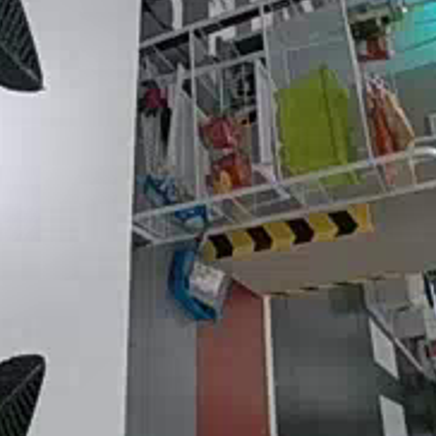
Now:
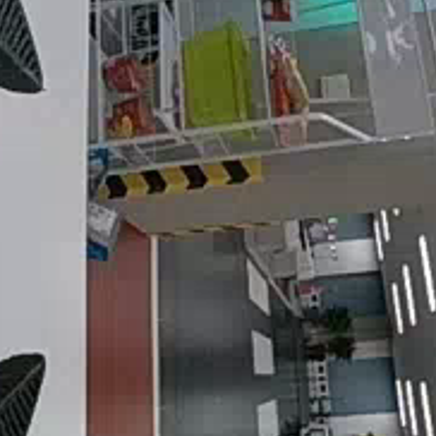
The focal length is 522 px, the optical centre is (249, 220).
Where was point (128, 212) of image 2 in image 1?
[234, 269]
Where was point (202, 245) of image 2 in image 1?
[318, 305]
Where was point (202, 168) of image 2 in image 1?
[307, 221]
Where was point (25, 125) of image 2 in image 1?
[43, 147]
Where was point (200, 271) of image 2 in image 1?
[317, 332]
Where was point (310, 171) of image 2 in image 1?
[425, 215]
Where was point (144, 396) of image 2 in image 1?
out of view
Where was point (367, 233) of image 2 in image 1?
out of view
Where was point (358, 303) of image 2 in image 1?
out of view
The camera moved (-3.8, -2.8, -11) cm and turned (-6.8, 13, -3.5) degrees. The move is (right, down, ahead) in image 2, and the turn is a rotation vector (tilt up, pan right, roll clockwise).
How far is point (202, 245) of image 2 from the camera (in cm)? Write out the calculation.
Match in image 1: (318, 305)
Lens distortion: small
With the camera's turn undone = (318, 305) rotated by (6.8, -13, 3.5) degrees = (195, 242)
Disparity in x = 195 - 202 = -7 px, too small to triangulate
Estimated depth ≈ 451.2 cm
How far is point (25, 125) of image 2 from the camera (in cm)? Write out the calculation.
Match in image 1: (43, 147)
Lens distortion: small
With the camera's turn undone = (43, 147) rotated by (6.8, -13, 3.5) degrees = (-111, 50)
Disparity in x = -111 - 25 = -136 px
Pixels from centre = -111 - 249 = -360 px
Depth = (focal length * move right - pixels from centre * move ahead) / disparity = (522 * (-3.8) - (-360) * (-11)) / (-136) = (-1983.6 - 3960) / (-136) = -5943.6 / (-136) = 43.7 cm
